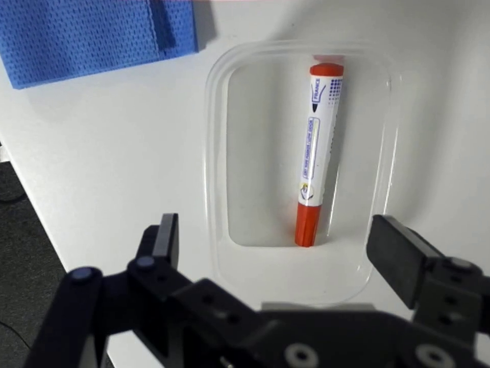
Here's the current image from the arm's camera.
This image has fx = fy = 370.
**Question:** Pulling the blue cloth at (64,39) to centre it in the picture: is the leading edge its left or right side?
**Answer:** right

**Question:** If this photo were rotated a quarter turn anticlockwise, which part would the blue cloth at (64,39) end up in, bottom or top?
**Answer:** bottom

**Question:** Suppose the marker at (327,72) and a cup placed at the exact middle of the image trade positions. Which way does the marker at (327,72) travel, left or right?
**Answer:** left

